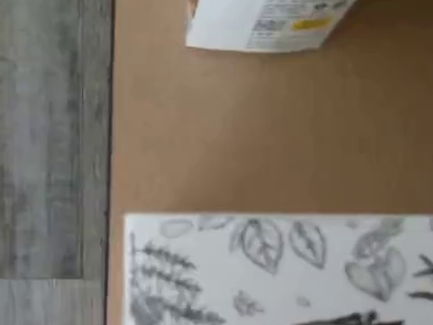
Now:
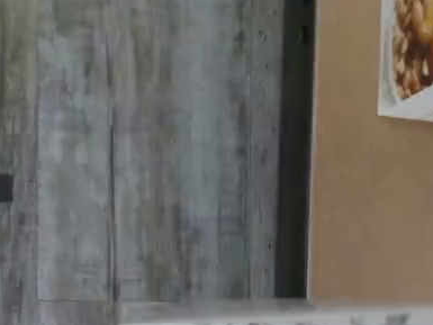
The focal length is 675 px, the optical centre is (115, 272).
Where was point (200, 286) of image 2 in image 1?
[27, 260]
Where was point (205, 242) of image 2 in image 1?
[32, 210]
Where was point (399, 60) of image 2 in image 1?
out of view
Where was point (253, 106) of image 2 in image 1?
[86, 54]
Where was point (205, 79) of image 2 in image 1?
[31, 23]
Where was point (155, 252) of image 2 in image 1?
out of view
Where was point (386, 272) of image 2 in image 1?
hidden
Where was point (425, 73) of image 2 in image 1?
out of view
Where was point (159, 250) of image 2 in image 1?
out of view
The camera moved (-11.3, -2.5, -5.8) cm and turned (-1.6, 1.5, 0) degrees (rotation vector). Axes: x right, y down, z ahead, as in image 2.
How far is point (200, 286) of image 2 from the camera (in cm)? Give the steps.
Match in image 1: (27, 260)
Lens distortion: small
With the camera's turn undone = (27, 260) rotated by (1.6, -1.5, 0) degrees = (9, 241)
Shift in x = 9 - 200 = -191 px
Pixels from centre = 9 - 115 = -106 px
Depth = (focal length * move right - pixels from centre * move ahead) / shift = (675 * (-11.3) - (-106) * (-5.8)) / (-191) = (-7627.5 - 614.8) / (-191) = -8242.3 / (-191) = 43.2 cm
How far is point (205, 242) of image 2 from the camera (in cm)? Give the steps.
Match in image 1: (32, 210)
Lens distortion: small
With the camera's turn undone = (32, 210) rotated by (1.6, -1.5, 0) degrees = (14, 191)
Shift in x = 14 - 205 = -191 px
Pixels from centre = 14 - 115 = -101 px
Depth = (focal length * move right - pixels from centre * move ahead) / shift = (675 * (-11.3) - (-101) * (-5.8)) / (-191) = (-7627.5 - 585.8) / (-191) = -8213.3 / (-191) = 43.0 cm
